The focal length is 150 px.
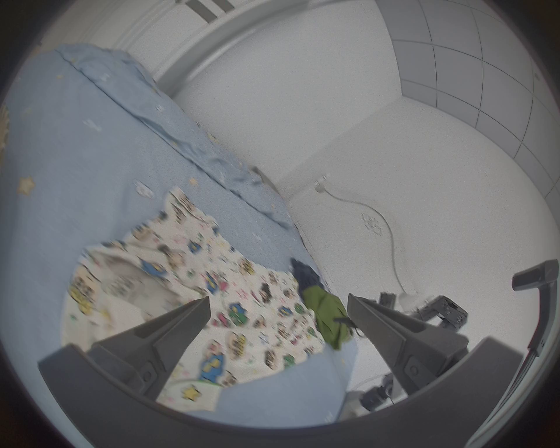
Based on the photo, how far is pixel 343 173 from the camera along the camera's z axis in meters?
1.43

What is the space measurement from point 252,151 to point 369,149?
1298 millimetres

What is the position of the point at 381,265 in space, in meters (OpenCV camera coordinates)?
(0.717, 0.291, 0.920)

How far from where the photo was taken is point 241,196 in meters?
0.69

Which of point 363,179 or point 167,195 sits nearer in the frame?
point 167,195

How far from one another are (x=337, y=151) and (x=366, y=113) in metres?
0.79

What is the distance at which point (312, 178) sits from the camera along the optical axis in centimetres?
163.9

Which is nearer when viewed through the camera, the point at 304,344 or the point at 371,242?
the point at 304,344

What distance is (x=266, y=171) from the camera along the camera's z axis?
1841 millimetres

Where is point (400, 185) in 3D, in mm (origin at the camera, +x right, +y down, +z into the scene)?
(1038, -327, 1062)

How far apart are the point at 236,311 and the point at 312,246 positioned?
3.482ft

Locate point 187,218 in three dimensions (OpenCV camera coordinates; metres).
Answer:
(-0.213, -0.014, 0.319)

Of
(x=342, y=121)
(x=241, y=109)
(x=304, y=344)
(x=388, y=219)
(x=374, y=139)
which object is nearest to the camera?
(x=304, y=344)

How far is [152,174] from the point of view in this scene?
287 mm

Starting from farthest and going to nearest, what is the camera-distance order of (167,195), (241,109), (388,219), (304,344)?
(241,109) → (388,219) → (304,344) → (167,195)

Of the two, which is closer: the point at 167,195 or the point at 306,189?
the point at 167,195

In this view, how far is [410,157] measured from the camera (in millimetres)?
1099

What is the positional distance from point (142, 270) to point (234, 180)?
22.77 inches

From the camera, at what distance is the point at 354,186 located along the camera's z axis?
1.30 m

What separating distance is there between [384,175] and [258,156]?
1.34 metres

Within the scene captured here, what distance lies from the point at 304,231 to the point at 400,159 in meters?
1.20

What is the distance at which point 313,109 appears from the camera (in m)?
1.42

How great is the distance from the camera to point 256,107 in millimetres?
1255
